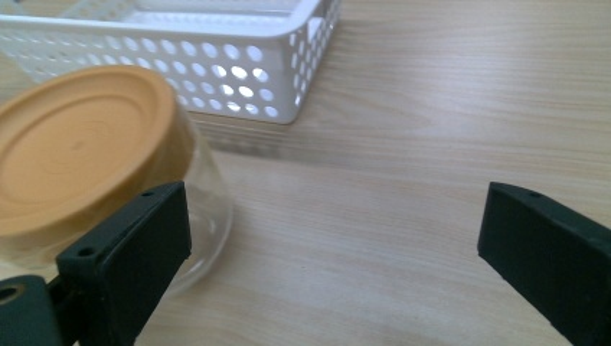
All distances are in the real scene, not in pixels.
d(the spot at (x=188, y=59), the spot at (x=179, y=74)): 18 mm.
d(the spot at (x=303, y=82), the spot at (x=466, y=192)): 122 mm.
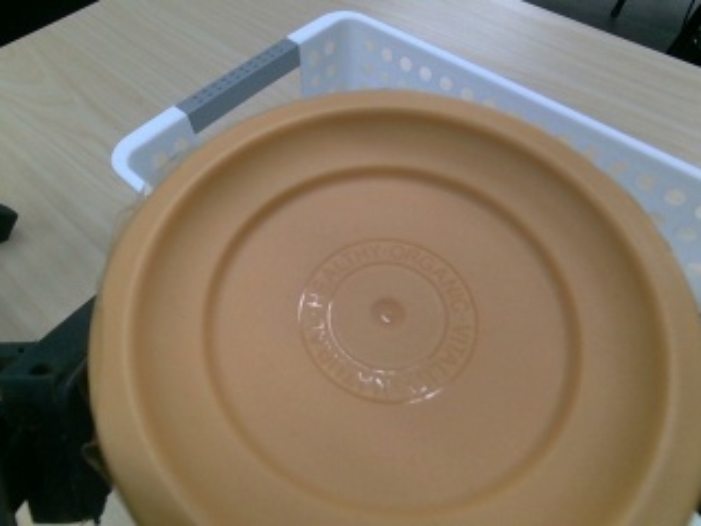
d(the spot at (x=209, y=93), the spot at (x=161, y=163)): 44 mm.
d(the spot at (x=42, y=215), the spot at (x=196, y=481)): 302 mm.
